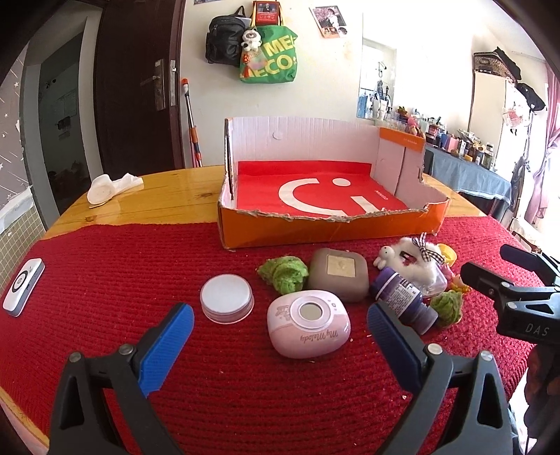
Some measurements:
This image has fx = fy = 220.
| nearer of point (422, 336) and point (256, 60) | Point (422, 336). |
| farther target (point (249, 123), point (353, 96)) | Point (353, 96). |
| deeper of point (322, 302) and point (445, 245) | Point (445, 245). |
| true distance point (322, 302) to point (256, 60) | 1236 mm. |
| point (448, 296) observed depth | 124 mm. |
